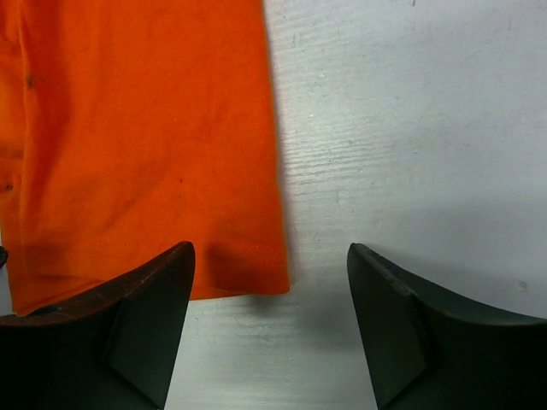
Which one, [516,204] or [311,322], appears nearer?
[516,204]

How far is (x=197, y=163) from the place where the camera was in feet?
0.57

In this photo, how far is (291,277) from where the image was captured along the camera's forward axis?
164mm

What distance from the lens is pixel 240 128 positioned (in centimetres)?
16.6

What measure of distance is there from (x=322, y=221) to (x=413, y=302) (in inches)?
3.20

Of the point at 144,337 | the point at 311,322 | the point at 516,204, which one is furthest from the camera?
the point at 311,322

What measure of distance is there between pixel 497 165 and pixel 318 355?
0.381 ft

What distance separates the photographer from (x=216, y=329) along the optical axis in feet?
0.58

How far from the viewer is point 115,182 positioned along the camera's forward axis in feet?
0.61

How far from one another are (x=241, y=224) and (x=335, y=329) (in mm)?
67

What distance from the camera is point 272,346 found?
0.548 feet

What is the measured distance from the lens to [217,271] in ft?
0.56

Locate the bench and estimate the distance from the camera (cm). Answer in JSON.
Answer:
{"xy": [410, 128], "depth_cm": 14.8}

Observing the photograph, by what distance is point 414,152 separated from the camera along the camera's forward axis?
0.485 ft

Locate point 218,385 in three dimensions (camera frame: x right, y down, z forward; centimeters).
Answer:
(-2.8, 9.6, 17.5)

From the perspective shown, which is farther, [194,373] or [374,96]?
[194,373]

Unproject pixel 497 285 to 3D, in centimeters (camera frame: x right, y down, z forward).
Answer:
(9.4, 3.4, 13.9)

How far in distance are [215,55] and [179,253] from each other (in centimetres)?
10.2
